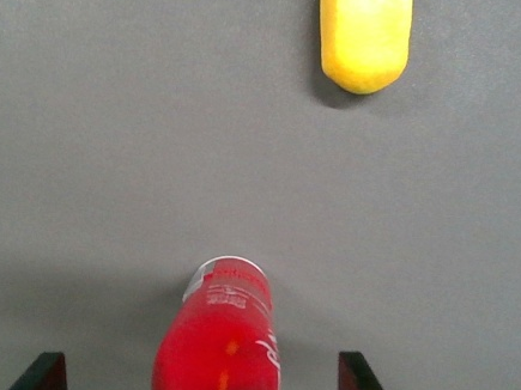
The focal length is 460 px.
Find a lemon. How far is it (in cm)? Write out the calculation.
Location: (365, 5)
Opposite edges: (320, 10), (411, 10)
Apparent size = 411 - 320 = 91 px
True size ~ 4.6 cm
Distance = focal length * true size / apparent size = 460 * 4.6 / 91 = 23.3 cm
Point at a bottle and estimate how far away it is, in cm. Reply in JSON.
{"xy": [216, 378], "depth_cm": 15.3}
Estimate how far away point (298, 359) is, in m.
0.296
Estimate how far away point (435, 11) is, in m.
0.269
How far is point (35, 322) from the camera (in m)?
0.299
